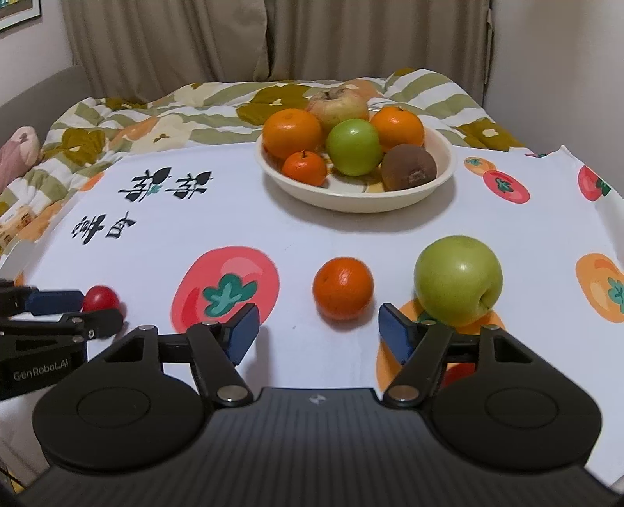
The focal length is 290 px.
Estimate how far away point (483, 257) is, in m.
0.141
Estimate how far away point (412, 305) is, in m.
0.177
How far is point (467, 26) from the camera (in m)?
0.919
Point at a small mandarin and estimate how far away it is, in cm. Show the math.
Position in the image: (342, 288)
Edge pixels: (343, 257), (343, 322)
Size in the image = 322 − 257 = 65 px
Physical size ≈ 3.8 cm
Depth = focal length × physical size / size in the image = 290 × 3.8 / 65 = 17.0 cm
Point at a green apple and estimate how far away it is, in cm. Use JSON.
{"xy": [458, 280], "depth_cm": 13.9}
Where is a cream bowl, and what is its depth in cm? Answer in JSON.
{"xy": [351, 195], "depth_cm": 20.4}
